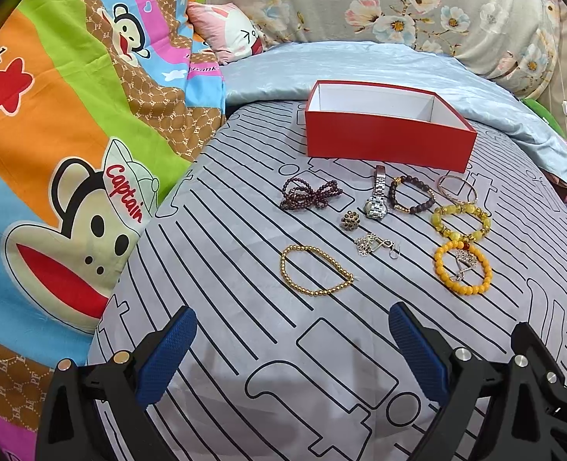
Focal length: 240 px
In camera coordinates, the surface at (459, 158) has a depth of 244 mm.
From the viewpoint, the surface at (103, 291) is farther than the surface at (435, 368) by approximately 140 mm.
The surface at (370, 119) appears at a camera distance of 245 mm.
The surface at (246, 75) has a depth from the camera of 561 mm.
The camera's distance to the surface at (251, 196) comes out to 264 mm.
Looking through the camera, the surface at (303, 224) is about 232 mm away.
